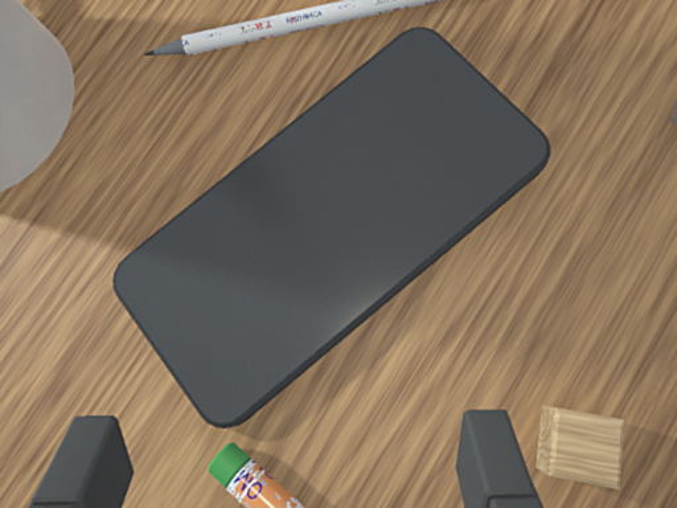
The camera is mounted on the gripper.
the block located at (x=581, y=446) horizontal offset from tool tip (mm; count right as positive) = 82
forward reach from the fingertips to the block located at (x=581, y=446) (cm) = 3
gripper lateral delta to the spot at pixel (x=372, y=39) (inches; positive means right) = 1
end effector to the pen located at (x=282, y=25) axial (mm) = 161
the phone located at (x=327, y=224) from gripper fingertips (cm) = 10
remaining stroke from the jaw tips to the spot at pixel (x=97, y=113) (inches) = 6
